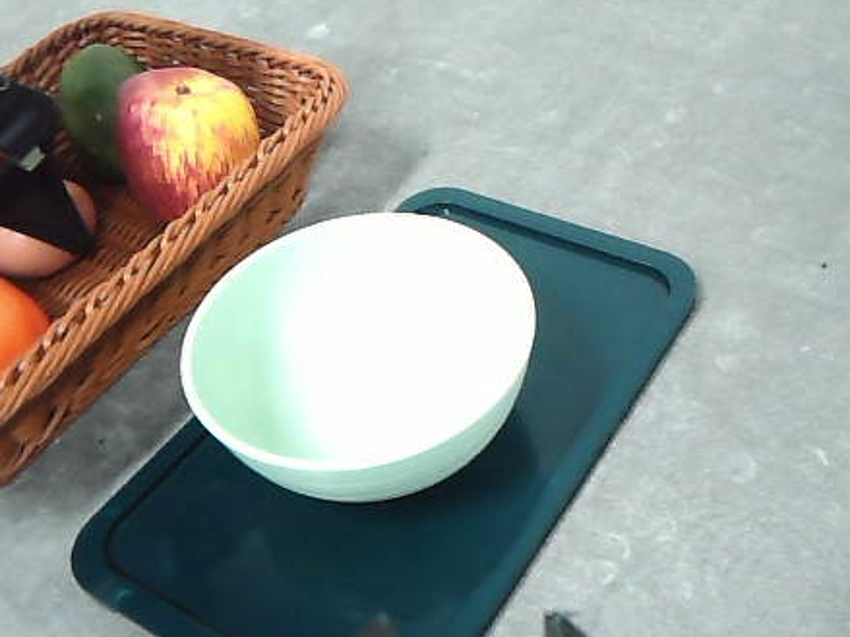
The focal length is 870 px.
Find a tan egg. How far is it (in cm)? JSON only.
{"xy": [10, 250], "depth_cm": 41.9}
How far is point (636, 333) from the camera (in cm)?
39.3
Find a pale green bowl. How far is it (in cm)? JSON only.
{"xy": [357, 351], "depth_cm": 37.1}
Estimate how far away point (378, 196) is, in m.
0.48
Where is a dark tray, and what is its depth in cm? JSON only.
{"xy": [605, 343], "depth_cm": 39.2}
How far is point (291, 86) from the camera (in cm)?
45.6
